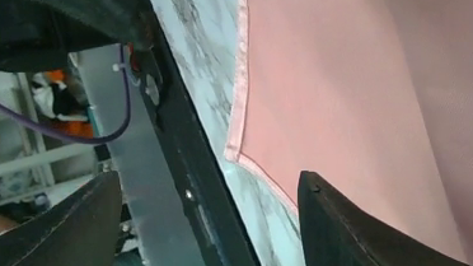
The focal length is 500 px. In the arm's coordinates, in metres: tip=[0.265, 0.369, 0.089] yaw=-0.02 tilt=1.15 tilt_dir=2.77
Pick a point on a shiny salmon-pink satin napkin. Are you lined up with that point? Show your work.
Shiny salmon-pink satin napkin: at (435, 61)
Where the gripper would land if it went straight down: (390, 124)
Error right in the image ≈ 0.014 m
Error up in the image ≈ 0.030 m
Image right, in the arm's axes = (cos(yaw), sin(yaw)) = (cos(-0.02), sin(-0.02)) = (1.000, -0.020)
Image up, in the arm's axes = (-sin(yaw), cos(yaw)) = (0.020, 1.000)
Move = error right * image right + error up * image up = 0.014 * (1.000, -0.020) + 0.030 * (0.020, 1.000) = (0.015, 0.030) m
New position = tip + move = (0.265, 0.369) + (0.015, 0.030) = (0.280, 0.399) m
Length of the move = sqrt(0.015^2 + 0.030^2) = 0.034 m
Lined up (within 0.02 m)? 0.034 >= 0.02, so no
